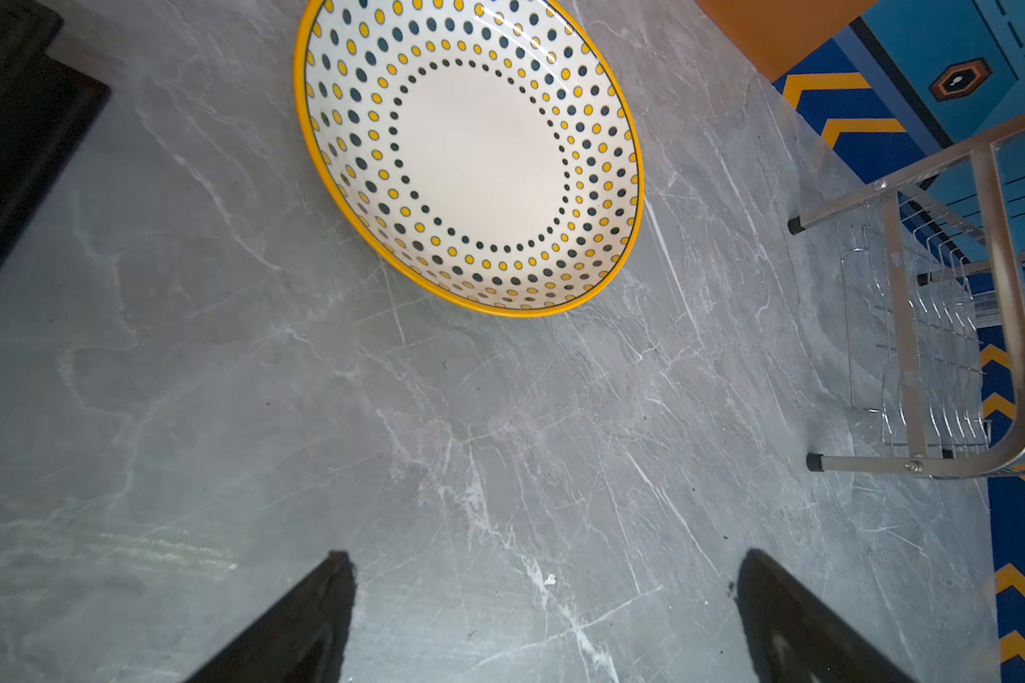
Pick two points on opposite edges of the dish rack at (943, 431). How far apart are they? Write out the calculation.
Actual size ≈ 23.4 cm
Edge pixels: (958, 143), (980, 475)
Size in pixels = √((980 - 958)² + (475 - 143)²) = 333 px
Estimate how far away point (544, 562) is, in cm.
23.9
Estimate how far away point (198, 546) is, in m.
0.17
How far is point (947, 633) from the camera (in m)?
0.47
